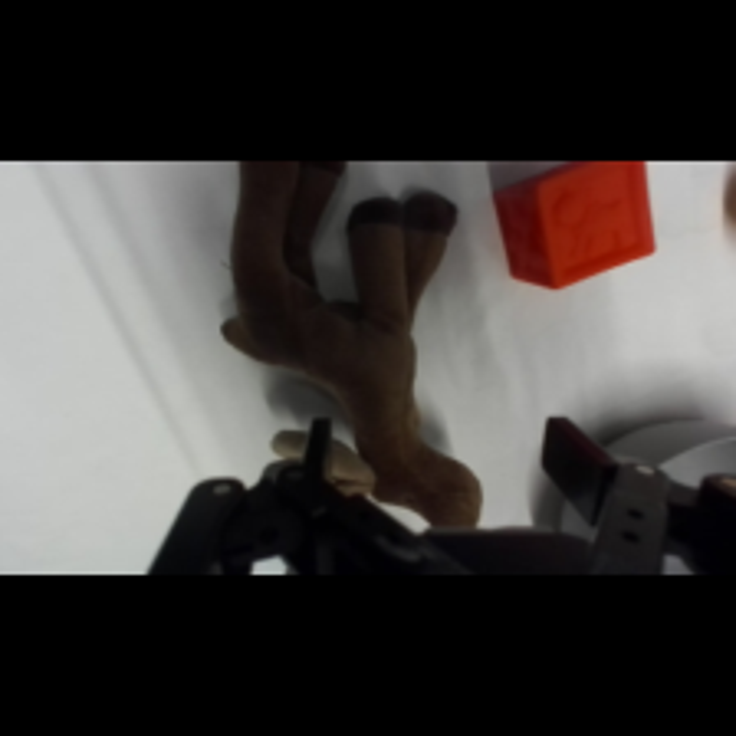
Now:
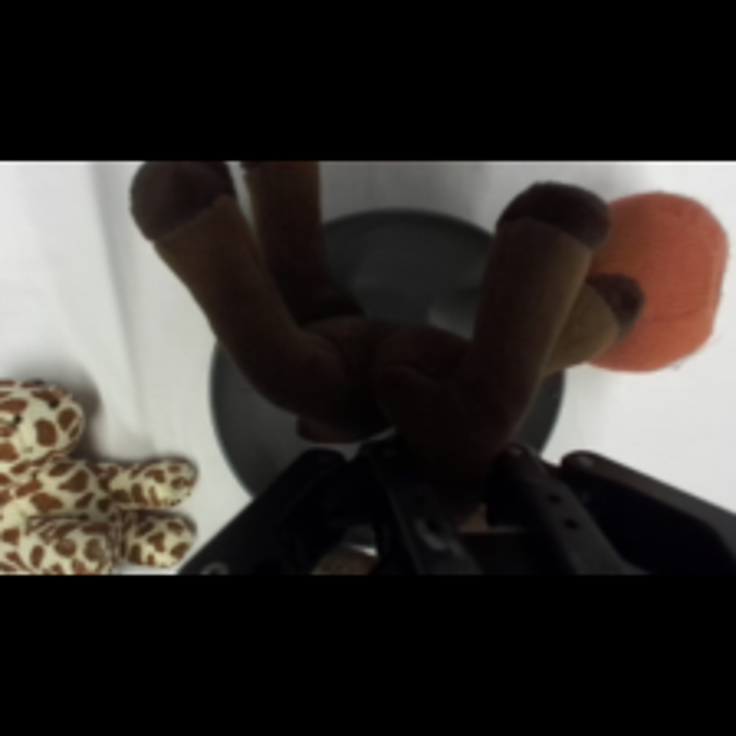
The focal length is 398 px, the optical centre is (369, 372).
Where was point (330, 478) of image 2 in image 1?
on the gripper
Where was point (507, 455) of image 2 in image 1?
on the gripper
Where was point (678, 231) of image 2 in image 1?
out of view
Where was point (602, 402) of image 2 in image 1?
out of view
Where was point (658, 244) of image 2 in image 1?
out of view
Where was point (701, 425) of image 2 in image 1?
out of view
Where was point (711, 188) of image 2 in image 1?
out of view
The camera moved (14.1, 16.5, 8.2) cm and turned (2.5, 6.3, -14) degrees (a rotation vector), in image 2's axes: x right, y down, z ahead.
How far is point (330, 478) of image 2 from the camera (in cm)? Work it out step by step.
In image 1: it moves with the camera, so can't triangulate
Estimated depth ≈ 10.9 cm
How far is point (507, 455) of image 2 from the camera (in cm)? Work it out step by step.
In image 1: it moves with the camera, so can't triangulate
Estimated depth ≈ 11.7 cm
